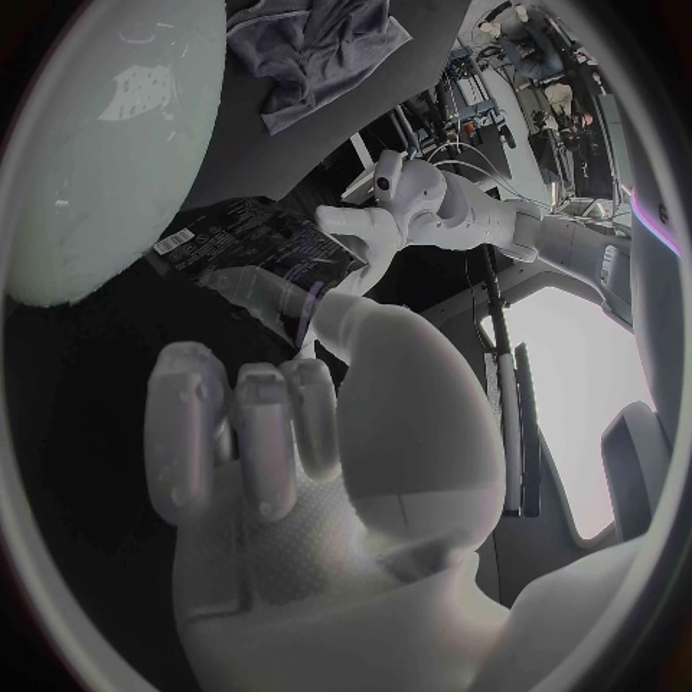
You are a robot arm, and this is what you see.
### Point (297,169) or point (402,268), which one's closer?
point (297,169)

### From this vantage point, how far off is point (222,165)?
around 0.26 m

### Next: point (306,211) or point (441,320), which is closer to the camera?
point (306,211)

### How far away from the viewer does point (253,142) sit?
around 0.27 m

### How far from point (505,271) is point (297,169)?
around 3.22 m

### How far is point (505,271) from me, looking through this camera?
around 2.24 m

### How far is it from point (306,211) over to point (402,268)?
around 1.67 m

